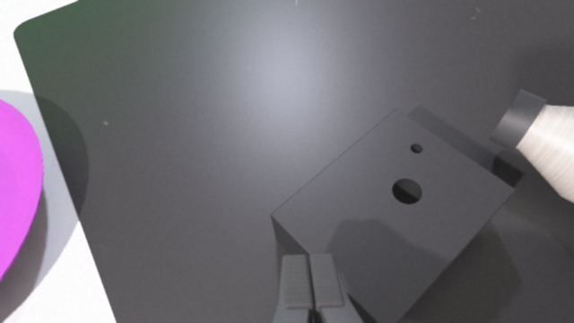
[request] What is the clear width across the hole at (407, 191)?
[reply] 14 mm
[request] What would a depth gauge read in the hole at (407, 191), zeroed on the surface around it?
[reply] 16 mm
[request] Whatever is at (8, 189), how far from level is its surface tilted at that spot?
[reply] 0°
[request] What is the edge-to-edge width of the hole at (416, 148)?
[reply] 6 mm
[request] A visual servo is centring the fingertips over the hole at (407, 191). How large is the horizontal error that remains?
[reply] 64 mm
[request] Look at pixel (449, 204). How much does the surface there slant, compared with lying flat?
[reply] 0°
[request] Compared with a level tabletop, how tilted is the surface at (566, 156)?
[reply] 64°
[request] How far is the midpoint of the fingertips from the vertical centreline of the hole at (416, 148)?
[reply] 87 mm
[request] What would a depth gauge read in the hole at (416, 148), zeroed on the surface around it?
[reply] 5 mm
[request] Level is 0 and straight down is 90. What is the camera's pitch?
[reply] 57°
